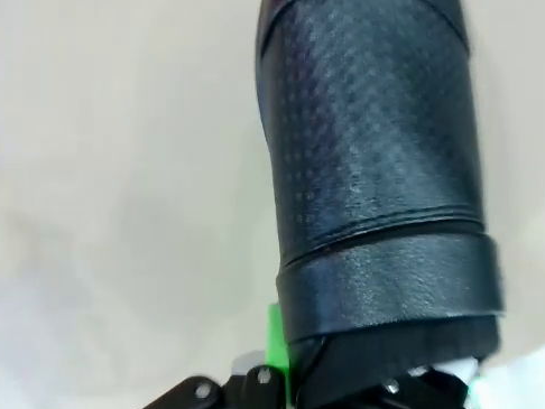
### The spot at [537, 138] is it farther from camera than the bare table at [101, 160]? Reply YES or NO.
NO

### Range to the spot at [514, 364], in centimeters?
roughly 47.4 centimetres

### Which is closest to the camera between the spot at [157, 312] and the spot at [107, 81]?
the spot at [107, 81]

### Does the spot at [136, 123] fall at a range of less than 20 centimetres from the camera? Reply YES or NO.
NO

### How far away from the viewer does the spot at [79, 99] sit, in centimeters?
roughly 28.8 centimetres

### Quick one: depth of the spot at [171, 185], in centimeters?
roughly 31.3 centimetres

